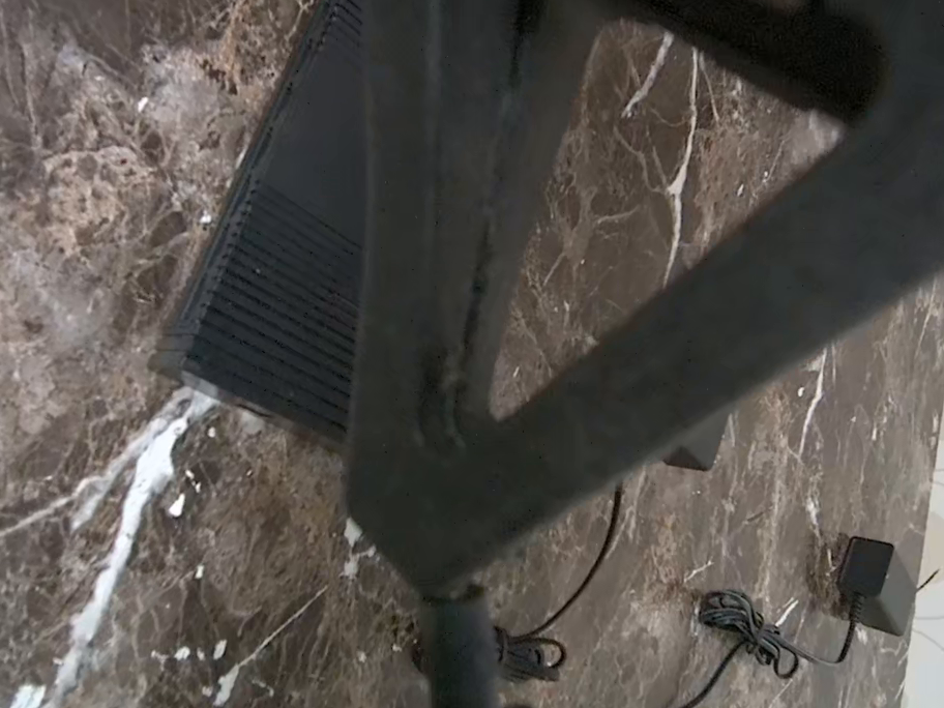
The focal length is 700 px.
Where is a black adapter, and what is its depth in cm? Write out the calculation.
Position in the image: (876, 585)
Edge pixels: (866, 625), (887, 542)
Apparent size = sqrt((887 - 866)**2 + (625 - 542)**2) = 86 px
Real size ~ 5.1 cm
Depth = focal length * real size / apparent size = 700 * 5.1 / 86 = 41.5 cm
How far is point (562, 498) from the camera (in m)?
0.07
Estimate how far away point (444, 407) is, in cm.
7.3
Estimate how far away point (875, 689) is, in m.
0.47
